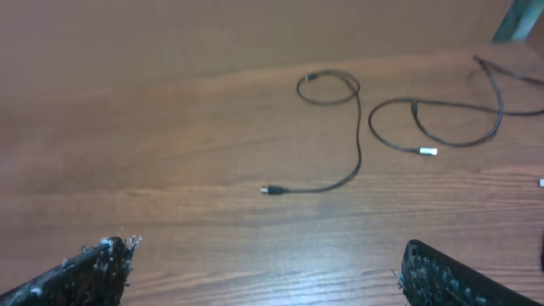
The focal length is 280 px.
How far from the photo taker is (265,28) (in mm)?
683

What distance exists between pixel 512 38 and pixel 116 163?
3.271ft

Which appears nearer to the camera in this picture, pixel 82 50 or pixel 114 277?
pixel 114 277

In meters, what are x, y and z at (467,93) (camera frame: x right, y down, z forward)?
(0.429, -0.125, 0.591)

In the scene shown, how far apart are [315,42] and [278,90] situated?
159 mm

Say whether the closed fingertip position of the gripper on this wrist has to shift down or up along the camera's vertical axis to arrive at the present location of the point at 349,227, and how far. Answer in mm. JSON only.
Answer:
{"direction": "down", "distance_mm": 88}

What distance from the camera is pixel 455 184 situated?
0.466 meters

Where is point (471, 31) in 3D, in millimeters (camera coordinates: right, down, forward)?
(491, -294, 665)

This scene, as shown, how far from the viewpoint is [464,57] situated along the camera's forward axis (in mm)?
667

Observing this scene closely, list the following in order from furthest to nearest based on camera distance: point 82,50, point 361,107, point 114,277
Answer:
point 82,50 → point 361,107 → point 114,277

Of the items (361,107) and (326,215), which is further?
(361,107)

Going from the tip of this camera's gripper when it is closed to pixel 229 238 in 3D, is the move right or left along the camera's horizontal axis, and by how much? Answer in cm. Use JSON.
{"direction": "left", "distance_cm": 6.7}

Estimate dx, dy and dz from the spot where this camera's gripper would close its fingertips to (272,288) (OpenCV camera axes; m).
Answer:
(0.004, 0.168, 0.313)

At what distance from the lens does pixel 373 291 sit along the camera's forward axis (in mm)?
385

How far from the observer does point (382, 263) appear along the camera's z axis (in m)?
0.407

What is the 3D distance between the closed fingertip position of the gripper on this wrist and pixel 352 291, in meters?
0.357

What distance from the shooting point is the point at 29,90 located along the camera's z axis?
86.3cm

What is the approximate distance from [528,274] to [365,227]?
0.697 ft

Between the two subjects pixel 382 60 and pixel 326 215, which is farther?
pixel 382 60

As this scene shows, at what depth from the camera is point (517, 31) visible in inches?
26.02

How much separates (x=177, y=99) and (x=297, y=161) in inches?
15.16

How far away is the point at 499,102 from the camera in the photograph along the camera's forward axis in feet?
1.845

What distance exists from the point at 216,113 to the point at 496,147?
57.8 cm

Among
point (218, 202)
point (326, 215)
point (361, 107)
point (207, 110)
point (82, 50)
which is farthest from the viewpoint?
point (82, 50)

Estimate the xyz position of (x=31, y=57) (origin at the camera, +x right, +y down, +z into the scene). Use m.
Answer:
(-0.674, -0.266, 0.771)

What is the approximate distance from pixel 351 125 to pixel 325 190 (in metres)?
0.170

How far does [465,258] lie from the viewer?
394mm
